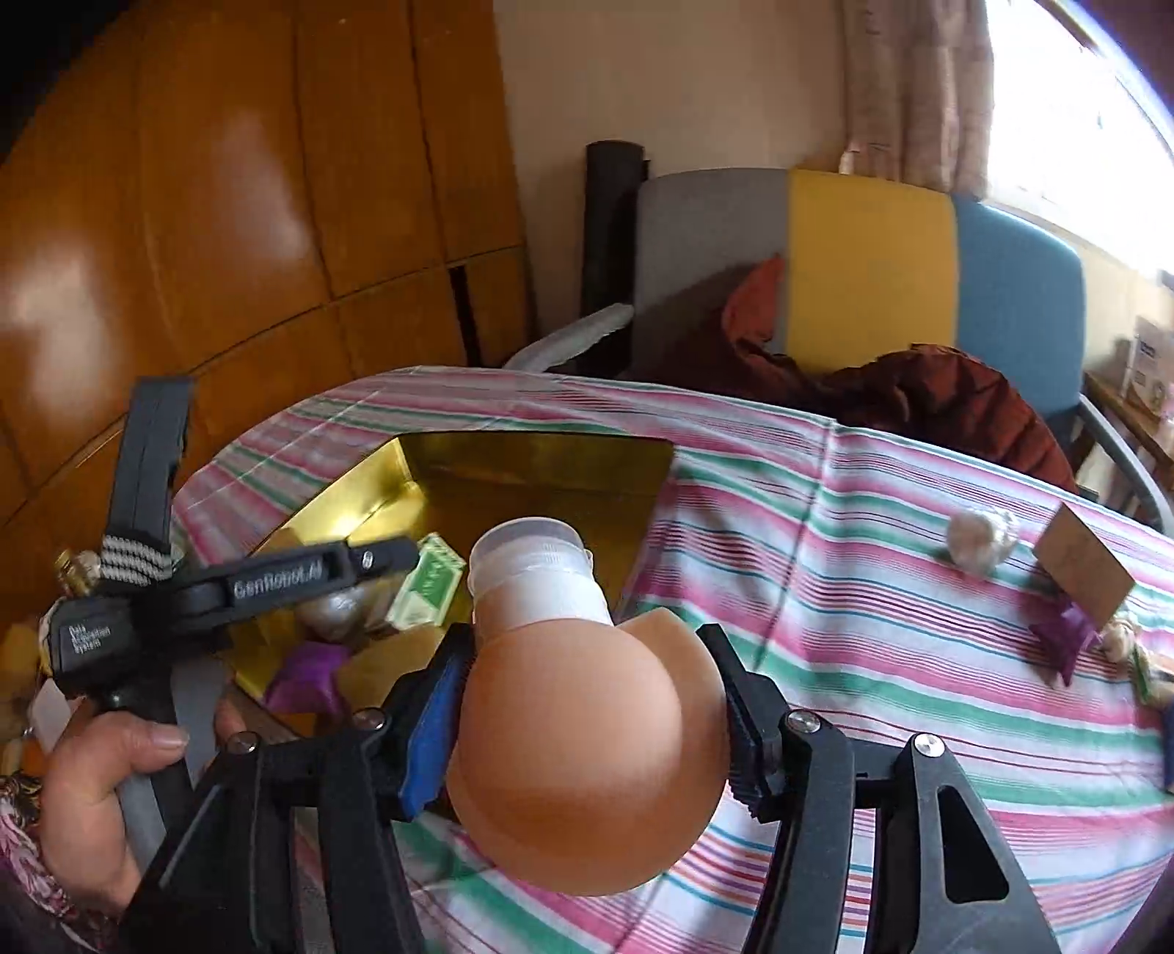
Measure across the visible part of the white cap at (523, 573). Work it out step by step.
Actual size ≈ 3.3 cm
Opposite edges: (469, 576), (591, 570)
Size in pixels = √((591 - 469)² + (576 - 570)²) = 122 px
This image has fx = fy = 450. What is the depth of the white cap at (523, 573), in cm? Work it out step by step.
Distance = focal length · actual size / size in pixels = 450 · 3.3 / 122 = 12.2 cm
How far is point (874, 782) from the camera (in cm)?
6.0
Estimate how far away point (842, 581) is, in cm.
25.6
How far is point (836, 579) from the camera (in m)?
0.258
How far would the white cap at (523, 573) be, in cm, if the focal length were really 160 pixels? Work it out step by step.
Distance = focal length · actual size / size in pixels = 160 · 3.3 / 122 = 4.3 cm
